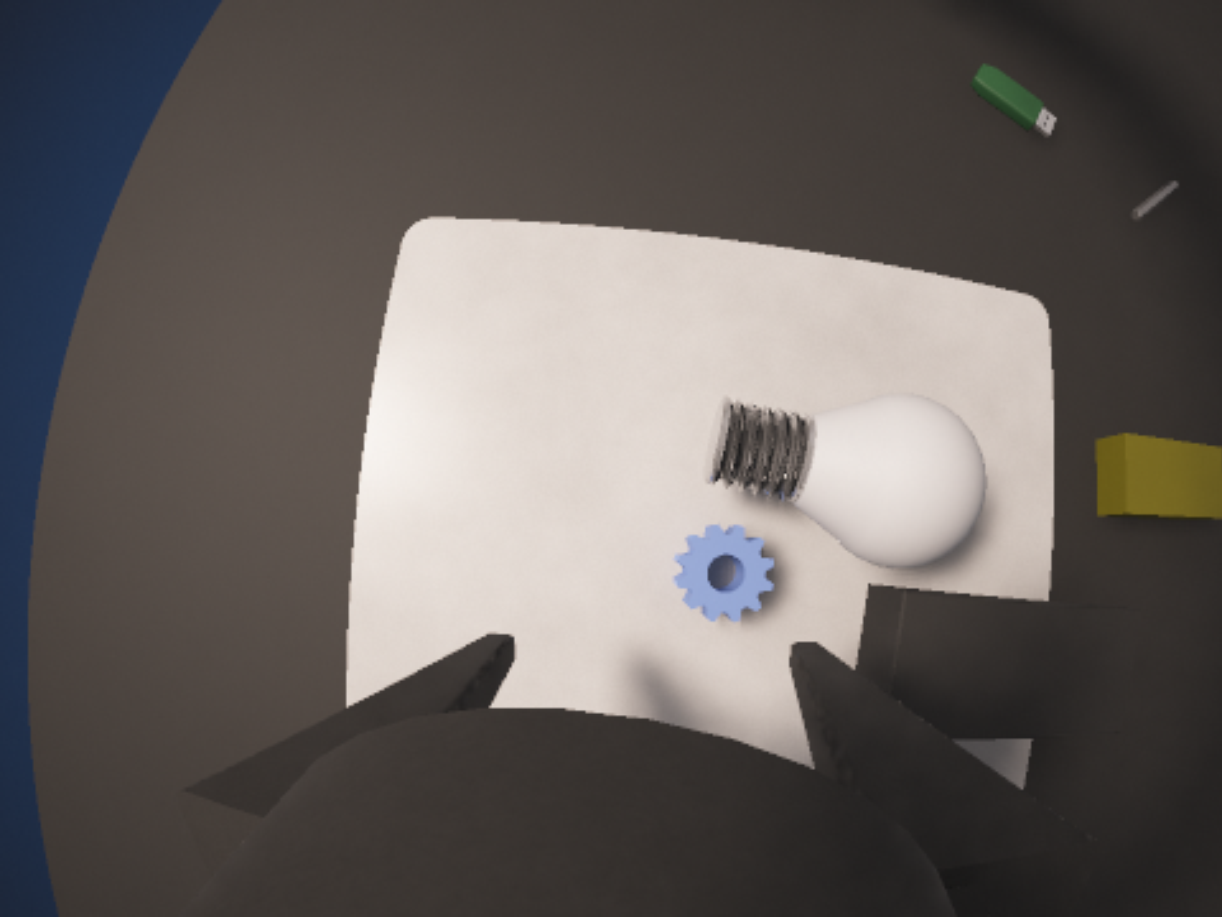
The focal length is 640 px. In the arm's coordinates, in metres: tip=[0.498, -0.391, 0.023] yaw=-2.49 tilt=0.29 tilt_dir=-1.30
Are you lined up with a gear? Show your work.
Gear: at (747, 571)
Going straight down, the gripper lands at: (643, 619)
Offset right in the image ≈ 0.030 m
Offset up in the image ≈ 0.016 m
Image right, in the arm's axes = (cos(yaw), sin(yaw)) = (cos(-2.49), sin(-2.49)) = (-0.795, -0.606)
Image up, in the arm's axes = (-sin(yaw), cos(yaw)) = (0.606, -0.795)
Move = offset right * image right + offset up * image up = 0.030 * (-0.795, -0.606) + 0.016 * (0.606, -0.795) = (-0.014, -0.031) m
Goal = tip + move = (0.498, -0.391) + (-0.014, -0.031) = (0.484, -0.422) m
Distance to move = sqrt((-0.014)^2 + (-0.031)^2) = 0.034 m
Lined up (within 0.02 m)? 0.034 >= 0.02, so no
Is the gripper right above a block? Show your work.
Block: at (1159, 480)
Going straight down, the gripper lands at: (643, 619)
Offset right in the image ≈ 0.198 m
Offset up in the image ≈ 0.045 m
Image right, in the arm's axes = (cos(yaw), sin(yaw)) = (cos(-2.49), sin(-2.49)) = (-0.795, -0.606)
Image up, in the arm's axes = (-sin(yaw), cos(yaw)) = (0.606, -0.795)
Move = offset right * image right + offset up * image up = 0.198 * (-0.795, -0.606) + 0.045 * (0.606, -0.795) = (-0.130, -0.156) m
Goal = tip + move = (0.498, -0.391) + (-0.130, -0.156) = (0.368, -0.547) m
Distance to move = sqrt((-0.130)^2 + (-0.156)^2) = 0.203 m
Lined up (within 0.02 m)? 0.203 >= 0.02, so no
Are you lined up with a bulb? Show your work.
Bulb: at (861, 472)
Going straight down, the gripper lands at: (643, 619)
Offset right in the image ≈ 0.055 m
Offset up in the image ≈ 0.044 m
Image right, in the arm's axes = (cos(yaw), sin(yaw)) = (cos(-2.49), sin(-2.49)) = (-0.795, -0.606)
Image up, in the arm's axes = (-sin(yaw), cos(yaw)) = (0.606, -0.795)
Move = offset right * image right + offset up * image up = 0.055 * (-0.795, -0.606) + 0.044 * (0.606, -0.795) = (-0.017, -0.068) m
Goal = tip + move = (0.498, -0.391) + (-0.017, -0.068) = (0.481, -0.459) m
Distance to move = sqrt((-0.017)^2 + (-0.068)^2) = 0.070 m
Lined up (within 0.02 m)? 0.070 >= 0.02, so no
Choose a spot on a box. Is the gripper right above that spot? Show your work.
Box: at (999, 661)
Going straight down, the gripper lands at: (643, 619)
Offset right in the image ≈ 0.108 m
Offset up in the image ≈ -0.013 m
Image right, in the arm's axes = (cos(yaw), sin(yaw)) = (cos(-2.49), sin(-2.49)) = (-0.795, -0.606)
Image up, in the arm's axes = (-sin(yaw), cos(yaw)) = (0.606, -0.795)
Move = offset right * image right + offset up * image up = 0.108 * (-0.795, -0.606) + (-0.013) * (0.606, -0.795) = (-0.094, -0.055) m
Goal = tip + move = (0.498, -0.391) + (-0.094, -0.055) = (0.404, -0.446) m
Distance to move = sqrt((-0.094)^2 + (-0.055)^2) = 0.109 m
Lined up (within 0.02 m)? 0.109 >= 0.02, so no
